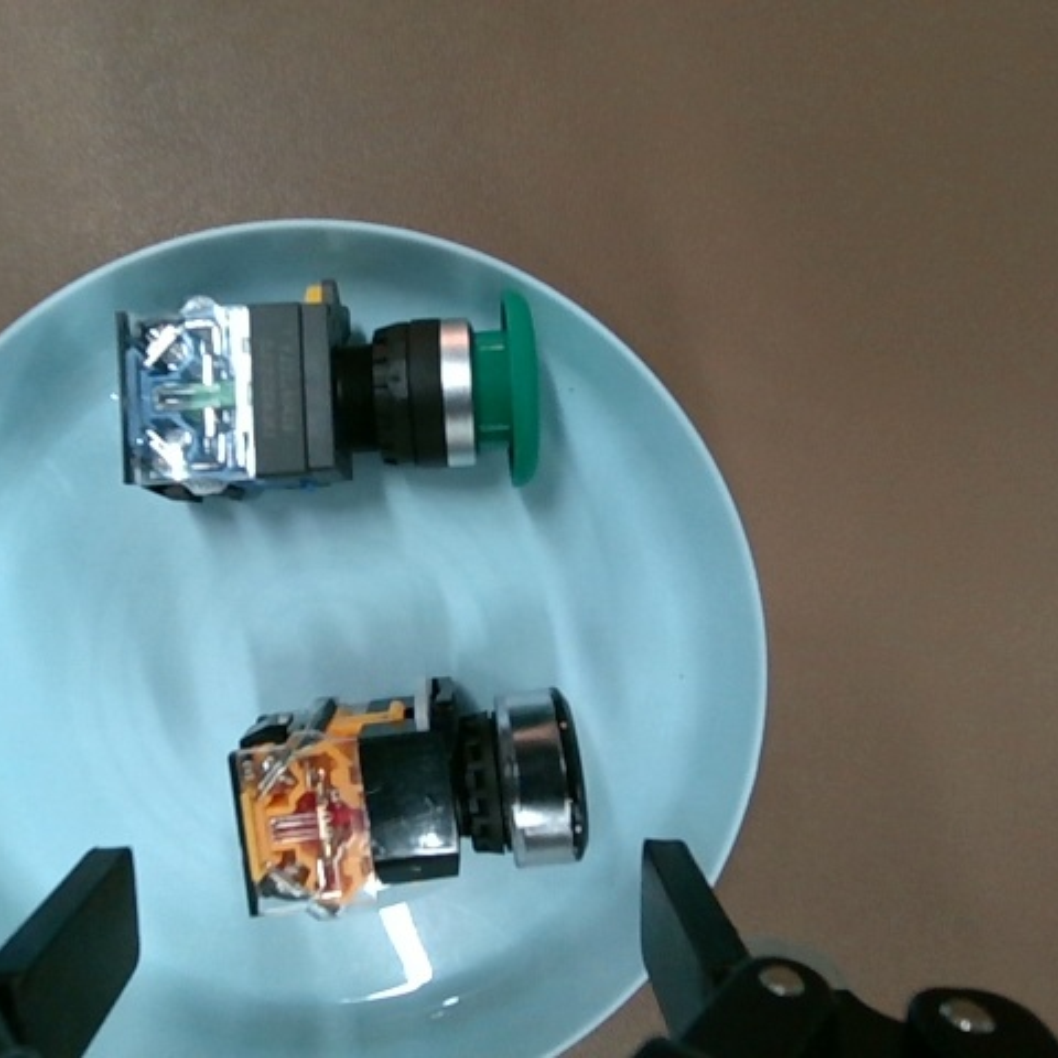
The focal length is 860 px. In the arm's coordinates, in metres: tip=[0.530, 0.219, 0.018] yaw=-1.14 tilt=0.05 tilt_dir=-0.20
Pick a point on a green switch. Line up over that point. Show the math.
Green switch: at (320, 397)
Going straight down, the gripper lands at: (394, 861)
Offset right in the image: about -0.010 m
Offset up in the image: about 0.087 m
Image right, in the arm's axes = (cos(yaw), sin(yaw)) = (cos(-1.14), sin(-1.14)) = (0.418, -0.909)
Image up, in the arm's axes = (-sin(yaw), cos(yaw)) = (0.909, 0.418)
Move = offset right * image right + offset up * image up = -0.010 * (0.418, -0.909) + 0.087 * (0.909, 0.418) = (0.075, 0.045) m
Goal = tip + move = (0.530, 0.219) + (0.075, 0.045) = (0.605, 0.264) m
Distance to move = sqrt(0.075^2 + 0.045^2) = 0.087 m
Lined up before moving (within 0.02 m)? 0.087 >= 0.02, so no
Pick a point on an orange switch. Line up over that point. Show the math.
Orange switch: at (400, 801)
Going straight down, the gripper lands at: (394, 861)
Offset right in the image: about 0.002 m
Offset up in the image: about 0.013 m
Image right, in the arm's axes = (cos(yaw), sin(yaw)) = (cos(-1.14), sin(-1.14)) = (0.418, -0.909)
Image up, in the arm's axes = (-sin(yaw), cos(yaw)) = (0.909, 0.418)
Move = offset right * image right + offset up * image up = 0.002 * (0.418, -0.909) + 0.013 * (0.909, 0.418) = (0.013, 0.004) m
Goal = tip + move = (0.530, 0.219) + (0.013, 0.004) = (0.543, 0.223) m
Distance to move = sqrt(0.013^2 + 0.004^2) = 0.014 m
Lined up before moving (within 0.02 m)? 0.014 < 0.02, so yes
